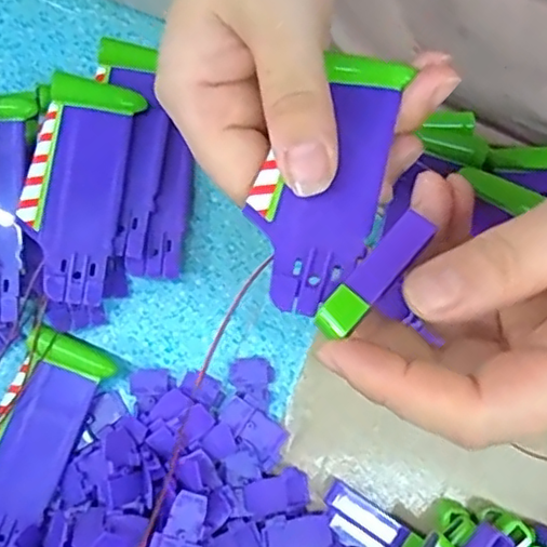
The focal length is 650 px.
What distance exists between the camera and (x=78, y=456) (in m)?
0.253

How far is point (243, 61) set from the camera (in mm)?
195

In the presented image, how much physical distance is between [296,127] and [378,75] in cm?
3.9

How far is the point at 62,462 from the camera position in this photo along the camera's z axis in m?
0.254

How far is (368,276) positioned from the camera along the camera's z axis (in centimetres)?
18.3

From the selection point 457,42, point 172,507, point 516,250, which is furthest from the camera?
point 457,42

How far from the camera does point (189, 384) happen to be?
10.49 inches

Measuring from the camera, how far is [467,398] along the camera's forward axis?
0.158 metres

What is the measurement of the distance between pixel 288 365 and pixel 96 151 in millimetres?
118

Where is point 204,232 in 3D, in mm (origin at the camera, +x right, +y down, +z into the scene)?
(-30, -18, 283)

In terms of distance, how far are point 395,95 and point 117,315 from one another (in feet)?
0.474

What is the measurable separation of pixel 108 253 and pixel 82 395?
5.7 centimetres

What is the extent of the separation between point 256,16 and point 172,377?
14.9 centimetres

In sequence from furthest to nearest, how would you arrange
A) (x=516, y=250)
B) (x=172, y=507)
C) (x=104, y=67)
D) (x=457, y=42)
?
(x=457, y=42)
(x=104, y=67)
(x=172, y=507)
(x=516, y=250)

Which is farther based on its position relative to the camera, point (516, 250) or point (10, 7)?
point (10, 7)

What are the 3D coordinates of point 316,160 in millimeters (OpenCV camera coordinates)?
(13, -33, 192)

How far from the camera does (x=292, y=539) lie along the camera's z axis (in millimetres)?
251

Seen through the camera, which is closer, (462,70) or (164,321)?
(164,321)

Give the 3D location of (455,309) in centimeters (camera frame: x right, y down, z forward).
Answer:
(4.7, 0.9, 17.2)

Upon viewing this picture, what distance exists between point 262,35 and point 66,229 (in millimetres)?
120

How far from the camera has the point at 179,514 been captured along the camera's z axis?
0.237 metres

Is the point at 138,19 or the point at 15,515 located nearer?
the point at 15,515

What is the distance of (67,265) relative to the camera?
0.255 meters
